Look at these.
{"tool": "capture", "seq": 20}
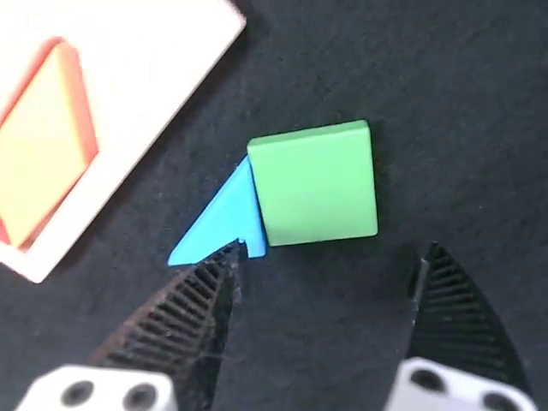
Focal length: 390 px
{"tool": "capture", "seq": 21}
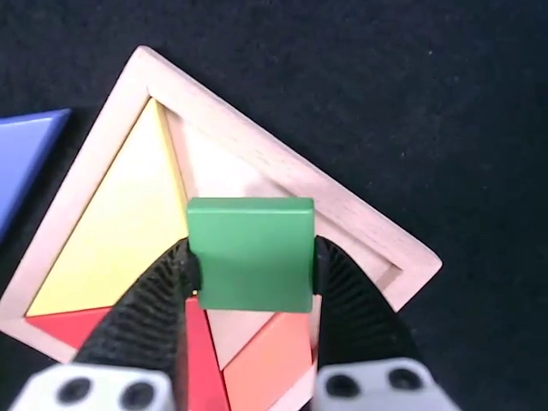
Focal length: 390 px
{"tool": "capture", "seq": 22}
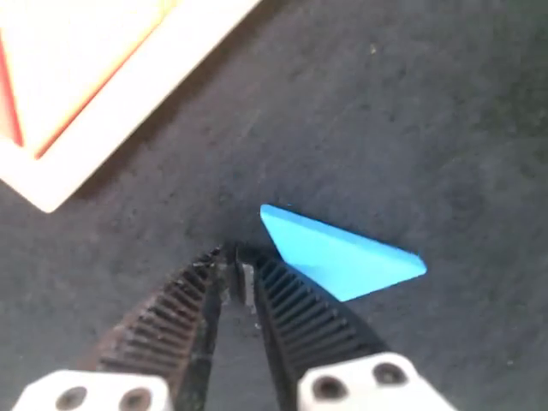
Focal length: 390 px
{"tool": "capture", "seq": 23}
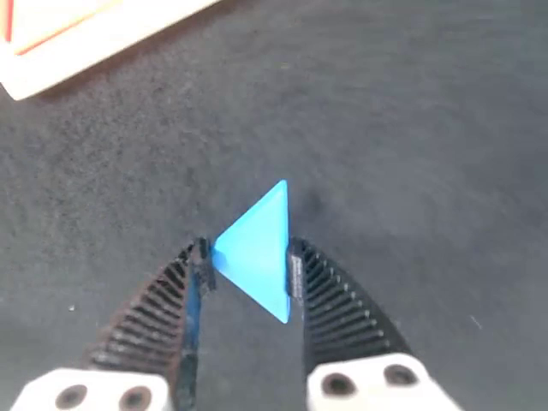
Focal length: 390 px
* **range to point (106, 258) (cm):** 16
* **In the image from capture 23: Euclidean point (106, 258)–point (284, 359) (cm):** 9
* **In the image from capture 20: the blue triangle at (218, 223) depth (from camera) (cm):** 13
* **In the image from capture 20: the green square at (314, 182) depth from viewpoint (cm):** 12
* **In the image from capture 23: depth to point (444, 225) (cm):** 14
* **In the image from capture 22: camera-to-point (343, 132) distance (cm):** 10
